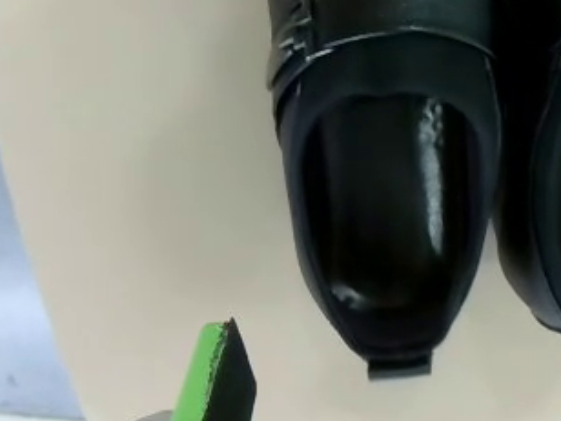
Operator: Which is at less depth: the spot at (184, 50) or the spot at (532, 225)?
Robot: The spot at (532, 225), by the look of it.
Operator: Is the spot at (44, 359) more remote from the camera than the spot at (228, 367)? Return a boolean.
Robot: True
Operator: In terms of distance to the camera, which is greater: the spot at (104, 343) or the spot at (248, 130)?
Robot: That would be the spot at (104, 343).
